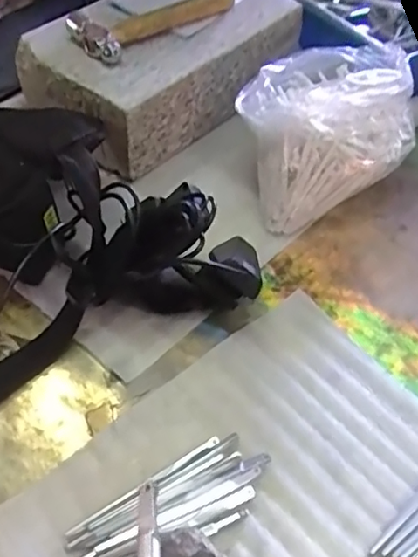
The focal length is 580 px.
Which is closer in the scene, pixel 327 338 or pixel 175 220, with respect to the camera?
pixel 175 220

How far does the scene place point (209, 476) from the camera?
1.138ft

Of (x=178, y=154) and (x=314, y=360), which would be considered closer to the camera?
(x=314, y=360)

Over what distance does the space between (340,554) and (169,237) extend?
213mm

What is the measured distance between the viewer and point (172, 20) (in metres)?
0.513

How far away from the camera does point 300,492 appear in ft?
1.144

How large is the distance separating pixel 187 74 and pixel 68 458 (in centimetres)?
31.7

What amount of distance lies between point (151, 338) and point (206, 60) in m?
0.251

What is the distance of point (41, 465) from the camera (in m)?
0.355

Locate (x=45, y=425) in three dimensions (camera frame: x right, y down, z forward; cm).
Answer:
(-10.4, 9.3, 36.8)

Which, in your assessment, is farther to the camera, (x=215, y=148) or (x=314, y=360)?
(x=215, y=148)

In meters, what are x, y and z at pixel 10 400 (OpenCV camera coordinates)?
(-0.130, 0.080, 0.380)

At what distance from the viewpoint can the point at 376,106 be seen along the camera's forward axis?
46.4 cm

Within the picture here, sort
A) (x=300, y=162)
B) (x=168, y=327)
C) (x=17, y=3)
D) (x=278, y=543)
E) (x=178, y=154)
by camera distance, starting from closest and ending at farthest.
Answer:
(x=278, y=543), (x=168, y=327), (x=300, y=162), (x=178, y=154), (x=17, y=3)

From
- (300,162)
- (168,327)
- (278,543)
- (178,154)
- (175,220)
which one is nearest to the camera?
(278,543)

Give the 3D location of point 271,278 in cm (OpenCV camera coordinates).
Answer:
(4.9, 0.0, 45.4)

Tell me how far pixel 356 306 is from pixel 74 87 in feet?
0.923

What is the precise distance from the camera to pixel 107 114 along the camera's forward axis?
470mm

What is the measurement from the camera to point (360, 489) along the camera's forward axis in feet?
1.161

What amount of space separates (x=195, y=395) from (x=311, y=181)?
7.68 inches

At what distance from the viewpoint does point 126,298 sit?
42.7 centimetres

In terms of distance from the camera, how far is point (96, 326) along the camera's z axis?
0.415 meters

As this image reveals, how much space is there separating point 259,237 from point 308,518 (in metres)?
0.226
